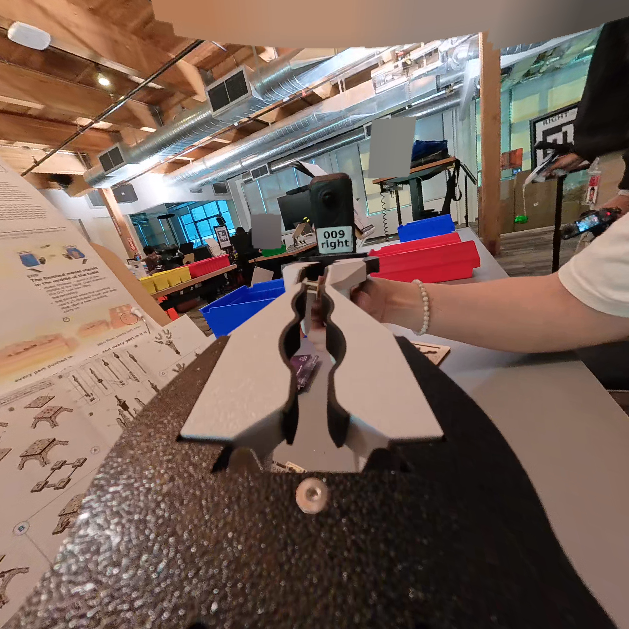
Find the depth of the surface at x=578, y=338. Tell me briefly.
Roughly 29.6 centimeters from the viewpoint.
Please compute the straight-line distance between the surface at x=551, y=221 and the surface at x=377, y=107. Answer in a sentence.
It comes to 358.5 centimeters.
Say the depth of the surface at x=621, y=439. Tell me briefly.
Close to 22.2 centimeters.
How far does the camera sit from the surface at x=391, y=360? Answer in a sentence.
That's 8.6 centimeters.
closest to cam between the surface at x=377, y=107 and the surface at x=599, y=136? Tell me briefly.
The surface at x=599, y=136, by the look of it.
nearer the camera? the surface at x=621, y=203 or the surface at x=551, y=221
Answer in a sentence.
The surface at x=621, y=203 is the nearer one.
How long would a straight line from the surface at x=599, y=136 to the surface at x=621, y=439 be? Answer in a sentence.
They're about 127.1 centimeters apart.
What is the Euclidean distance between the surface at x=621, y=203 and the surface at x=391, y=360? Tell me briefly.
Close to 115.8 centimeters.
